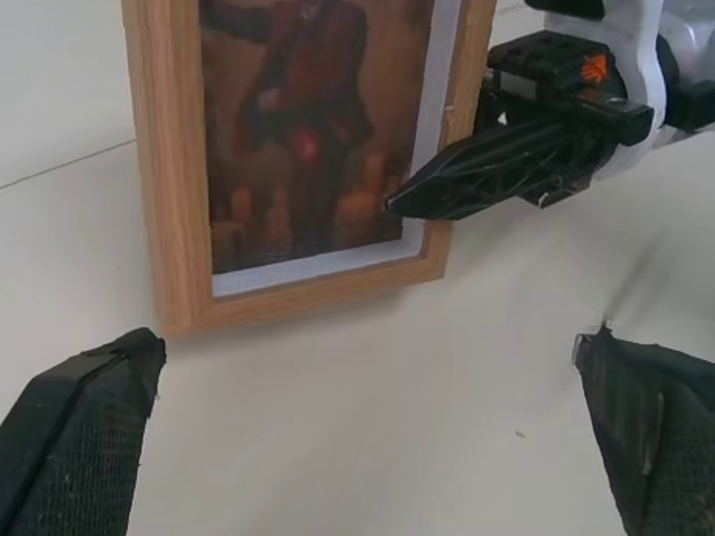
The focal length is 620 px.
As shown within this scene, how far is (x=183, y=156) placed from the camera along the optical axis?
176 millimetres

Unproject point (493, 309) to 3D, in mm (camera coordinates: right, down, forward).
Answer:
(60, 19, 277)

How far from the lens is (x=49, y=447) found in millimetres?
62

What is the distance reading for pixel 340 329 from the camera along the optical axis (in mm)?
246

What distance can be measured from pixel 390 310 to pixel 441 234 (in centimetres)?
4.1

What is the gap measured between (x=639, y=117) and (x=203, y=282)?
0.512 feet

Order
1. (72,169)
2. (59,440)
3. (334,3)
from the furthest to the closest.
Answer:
(72,169) > (334,3) > (59,440)

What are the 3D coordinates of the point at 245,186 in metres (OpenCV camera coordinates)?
(-0.036, -0.026, 0.197)

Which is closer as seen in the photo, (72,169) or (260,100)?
(260,100)

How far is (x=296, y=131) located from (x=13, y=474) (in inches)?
6.07

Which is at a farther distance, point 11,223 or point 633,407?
point 11,223

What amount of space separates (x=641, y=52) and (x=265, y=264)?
148mm

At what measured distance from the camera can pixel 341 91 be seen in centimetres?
19.9

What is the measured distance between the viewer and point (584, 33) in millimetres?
228

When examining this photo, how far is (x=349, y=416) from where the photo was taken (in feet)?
0.730

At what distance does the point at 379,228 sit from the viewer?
0.234 meters

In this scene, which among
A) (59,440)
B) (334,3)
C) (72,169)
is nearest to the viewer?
(59,440)

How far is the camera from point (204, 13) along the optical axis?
163 millimetres

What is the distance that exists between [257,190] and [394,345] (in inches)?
3.46

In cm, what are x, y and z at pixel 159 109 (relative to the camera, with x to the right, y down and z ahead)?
(-5.4, -4.3, 16.8)

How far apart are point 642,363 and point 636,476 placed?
1.5 centimetres

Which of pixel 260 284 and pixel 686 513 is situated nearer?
pixel 686 513

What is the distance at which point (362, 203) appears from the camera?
22.4 centimetres
